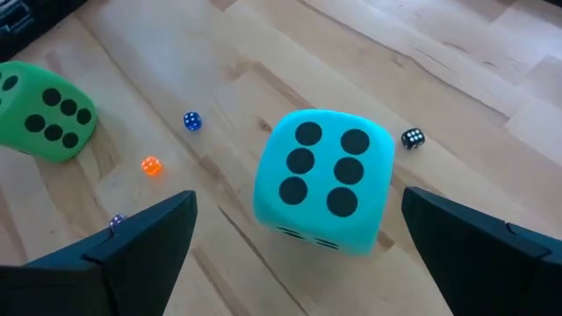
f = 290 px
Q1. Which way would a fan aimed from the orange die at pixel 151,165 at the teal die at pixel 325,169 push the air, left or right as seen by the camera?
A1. Right.

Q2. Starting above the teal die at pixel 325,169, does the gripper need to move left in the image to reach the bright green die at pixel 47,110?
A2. Yes.

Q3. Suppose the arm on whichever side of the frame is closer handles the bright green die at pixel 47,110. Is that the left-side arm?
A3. Yes.

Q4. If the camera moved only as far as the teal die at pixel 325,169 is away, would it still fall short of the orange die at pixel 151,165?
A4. Yes.

